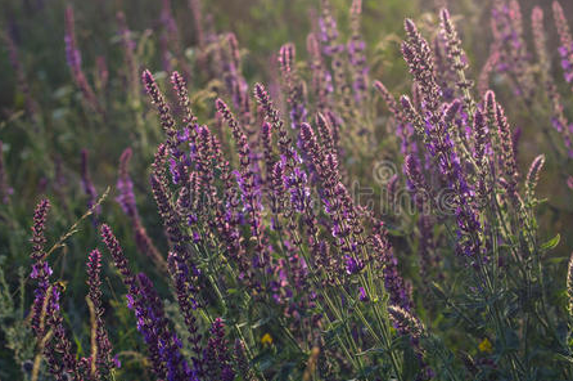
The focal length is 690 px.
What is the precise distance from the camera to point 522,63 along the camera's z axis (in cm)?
350

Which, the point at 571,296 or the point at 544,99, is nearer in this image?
the point at 571,296

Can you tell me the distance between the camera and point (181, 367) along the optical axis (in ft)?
6.70

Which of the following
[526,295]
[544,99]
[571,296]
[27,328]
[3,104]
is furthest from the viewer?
[3,104]

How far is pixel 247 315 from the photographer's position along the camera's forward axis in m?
2.35

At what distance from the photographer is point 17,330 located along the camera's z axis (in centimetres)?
275

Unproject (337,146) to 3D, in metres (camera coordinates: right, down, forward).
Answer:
(0.21, -0.18, 2.85)

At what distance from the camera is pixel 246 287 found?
2.42m

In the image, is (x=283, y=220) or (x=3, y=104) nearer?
(x=283, y=220)

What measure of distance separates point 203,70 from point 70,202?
1161 mm

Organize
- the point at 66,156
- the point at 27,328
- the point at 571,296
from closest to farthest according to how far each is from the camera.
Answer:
1. the point at 571,296
2. the point at 27,328
3. the point at 66,156

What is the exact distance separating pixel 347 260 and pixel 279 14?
15.0ft

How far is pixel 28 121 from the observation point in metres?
5.03

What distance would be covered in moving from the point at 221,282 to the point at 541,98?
2282 mm

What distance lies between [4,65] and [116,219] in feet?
11.2

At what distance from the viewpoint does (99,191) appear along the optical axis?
443 cm

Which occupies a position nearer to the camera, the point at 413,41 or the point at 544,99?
the point at 413,41

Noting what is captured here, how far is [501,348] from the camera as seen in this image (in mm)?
2080

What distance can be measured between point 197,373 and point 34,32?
5.96 meters

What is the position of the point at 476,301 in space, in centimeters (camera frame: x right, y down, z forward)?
(62, 36, 222)

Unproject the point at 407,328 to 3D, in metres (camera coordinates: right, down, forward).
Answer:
(0.38, 0.43, 2.13)

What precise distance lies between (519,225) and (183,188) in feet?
3.77

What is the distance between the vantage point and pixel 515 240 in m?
2.34
